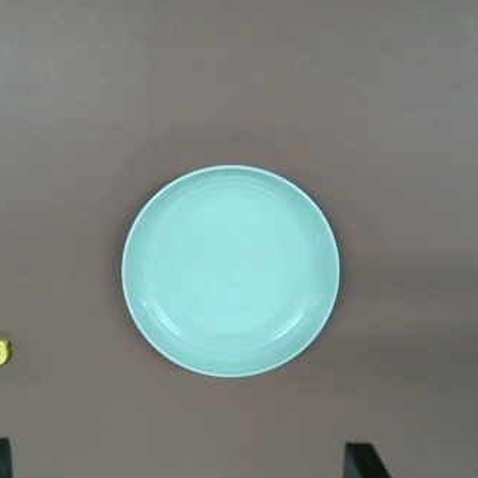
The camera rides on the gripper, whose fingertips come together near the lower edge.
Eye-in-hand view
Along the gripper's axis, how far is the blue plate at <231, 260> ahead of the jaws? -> Approximately 37.3 cm.
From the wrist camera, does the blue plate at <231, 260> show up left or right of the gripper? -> Right, judging by the image.
